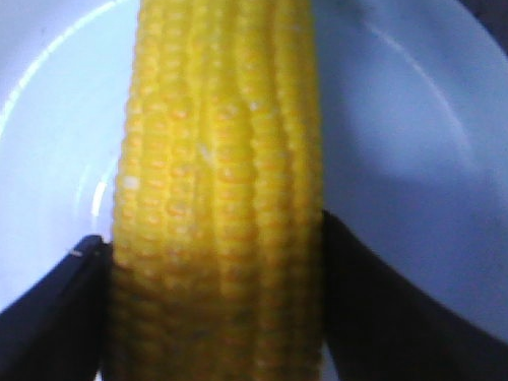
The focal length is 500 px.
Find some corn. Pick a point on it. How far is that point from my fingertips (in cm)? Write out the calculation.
Where the fingertips would meet: at (218, 268), depth ≈ 11.7 cm
Corn: at (216, 275), depth ≈ 9.6 cm
Ahead = object depth - fingertip depth = 9.6 - 11.7 = -2.1 cm
Right of the fingertips ≈ -0.1 cm
Down from the fingertips ≈ -0.4 cm
Total distance = sqrt(ahead^2 + right^2 + down^2) = sqrt((-2.1)^2 + (-0.1)^2 + (-0.4)^2) = 2.1 cm
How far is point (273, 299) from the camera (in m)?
0.097
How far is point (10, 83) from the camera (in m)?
0.165
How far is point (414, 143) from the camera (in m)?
0.138
